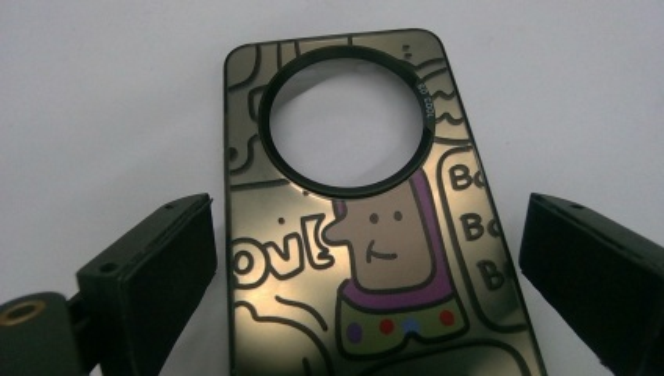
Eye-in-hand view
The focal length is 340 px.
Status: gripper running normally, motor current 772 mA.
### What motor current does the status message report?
The reported motor current is 772 mA.

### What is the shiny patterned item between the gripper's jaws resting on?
a plain pale surface

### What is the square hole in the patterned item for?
The hole is round, not square, and it looks like a camera opening.

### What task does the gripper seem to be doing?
picking up a phone case

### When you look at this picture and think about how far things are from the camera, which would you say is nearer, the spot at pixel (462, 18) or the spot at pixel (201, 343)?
spot at pixel (201, 343)

